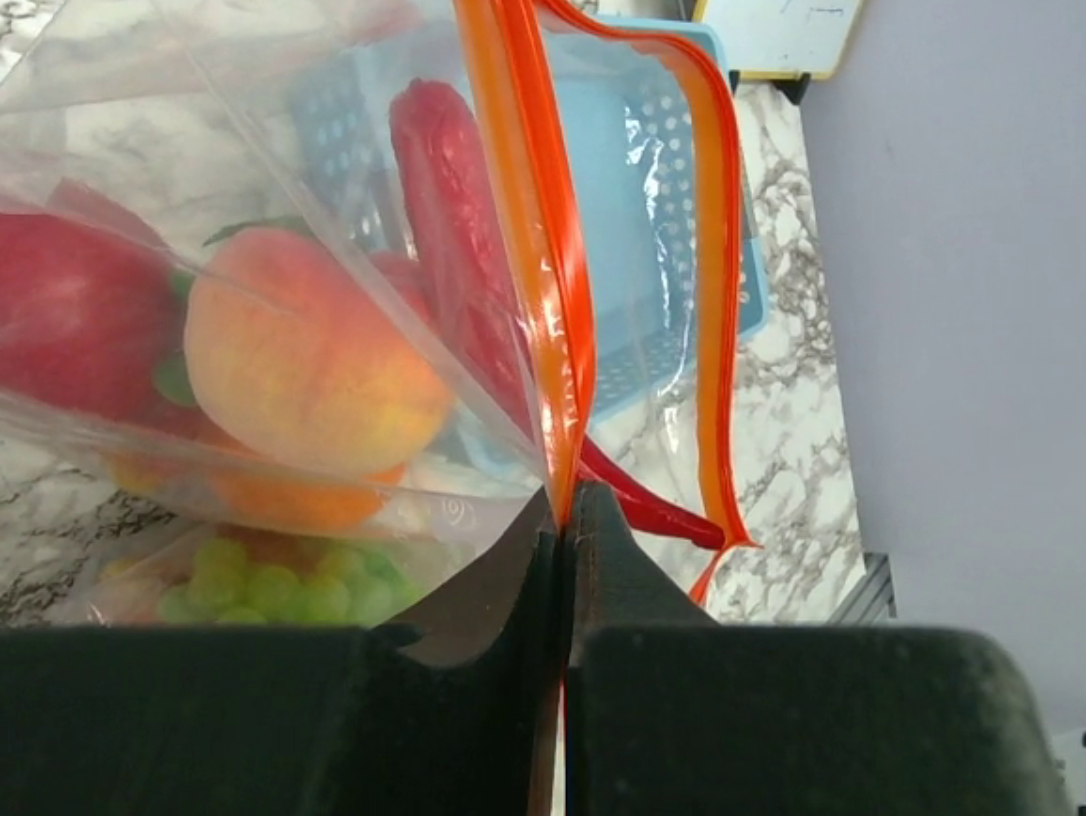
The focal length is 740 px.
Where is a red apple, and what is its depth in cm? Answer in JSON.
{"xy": [89, 311], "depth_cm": 24.0}
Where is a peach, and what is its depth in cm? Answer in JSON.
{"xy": [303, 367], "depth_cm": 20.7}
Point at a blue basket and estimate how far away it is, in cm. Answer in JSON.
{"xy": [624, 111], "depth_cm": 53.8}
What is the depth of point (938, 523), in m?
0.88
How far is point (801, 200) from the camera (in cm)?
77.7
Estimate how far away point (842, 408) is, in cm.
90.1
